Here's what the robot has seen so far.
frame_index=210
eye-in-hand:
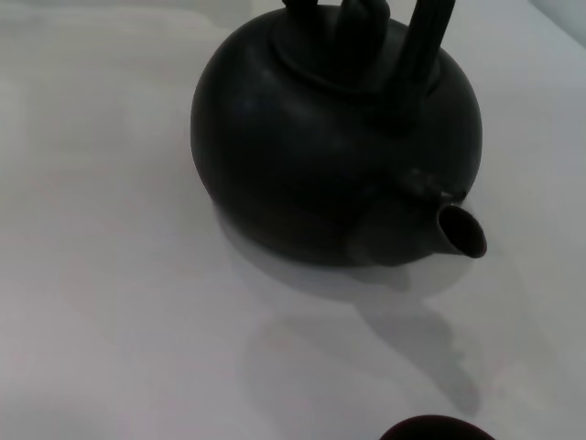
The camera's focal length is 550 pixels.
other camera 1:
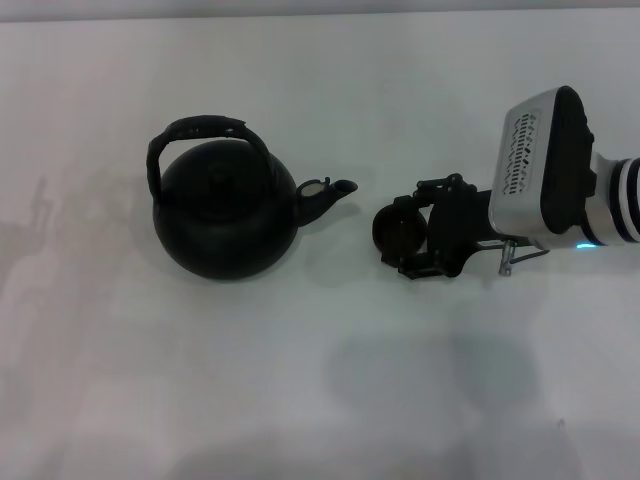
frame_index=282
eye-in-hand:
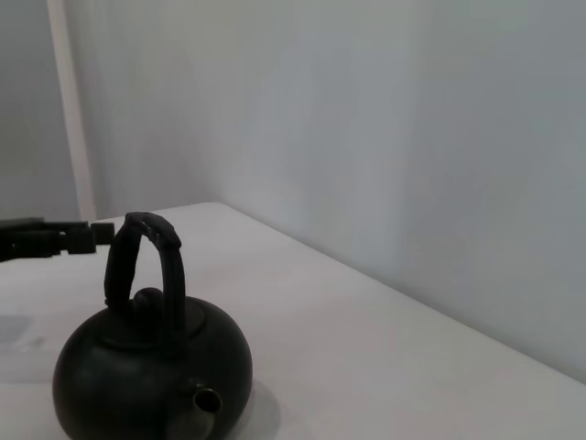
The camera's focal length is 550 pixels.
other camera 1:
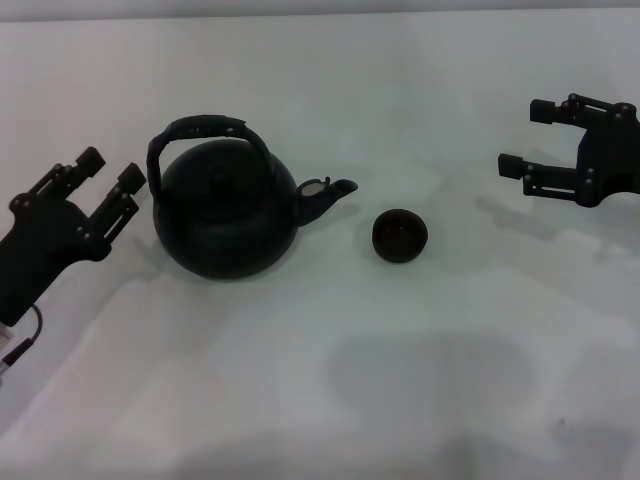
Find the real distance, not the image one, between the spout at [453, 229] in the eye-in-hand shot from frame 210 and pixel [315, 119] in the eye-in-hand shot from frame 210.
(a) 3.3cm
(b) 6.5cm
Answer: b
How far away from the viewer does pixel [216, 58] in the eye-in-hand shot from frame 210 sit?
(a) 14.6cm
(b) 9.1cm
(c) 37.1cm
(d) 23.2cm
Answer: d
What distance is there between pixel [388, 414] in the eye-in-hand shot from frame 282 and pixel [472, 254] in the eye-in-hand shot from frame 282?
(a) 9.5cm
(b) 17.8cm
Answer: b
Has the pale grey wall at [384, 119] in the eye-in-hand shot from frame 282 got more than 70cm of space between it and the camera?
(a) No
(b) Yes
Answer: a
